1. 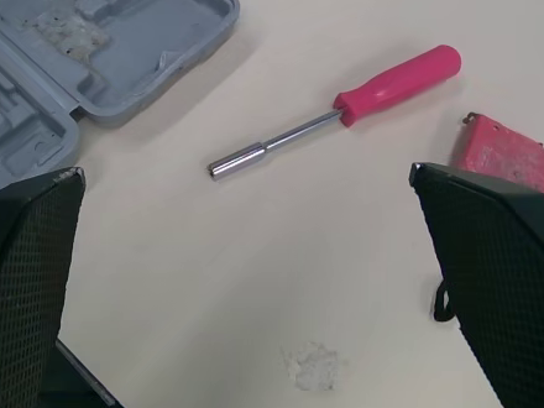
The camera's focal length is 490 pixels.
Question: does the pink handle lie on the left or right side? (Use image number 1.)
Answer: right

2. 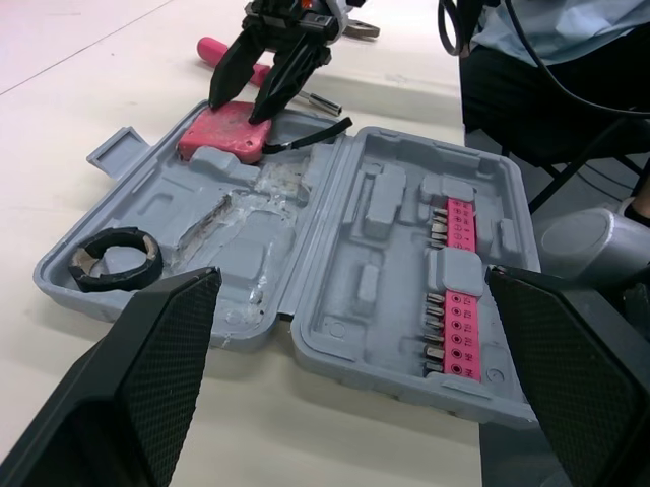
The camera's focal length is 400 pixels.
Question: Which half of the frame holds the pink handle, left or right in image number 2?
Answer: left

